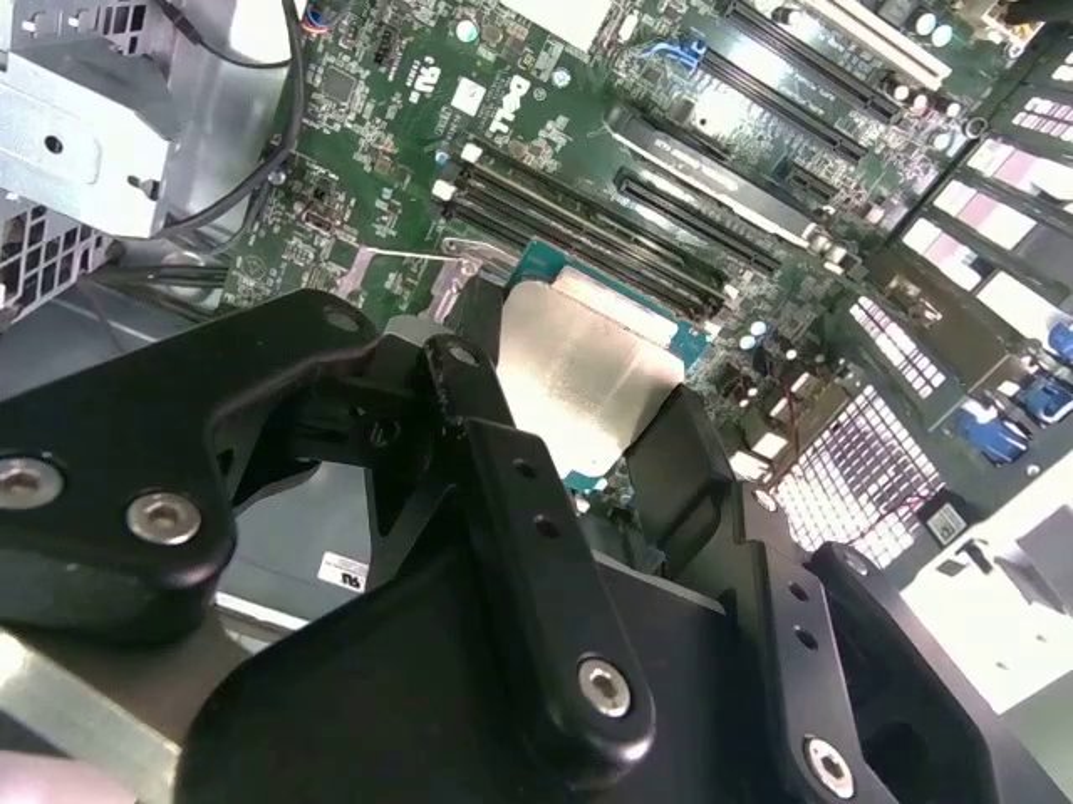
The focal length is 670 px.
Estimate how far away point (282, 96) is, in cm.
29.5
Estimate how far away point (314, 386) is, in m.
0.097
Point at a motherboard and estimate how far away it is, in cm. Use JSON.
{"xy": [471, 92], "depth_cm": 29.3}
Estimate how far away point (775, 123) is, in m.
0.298
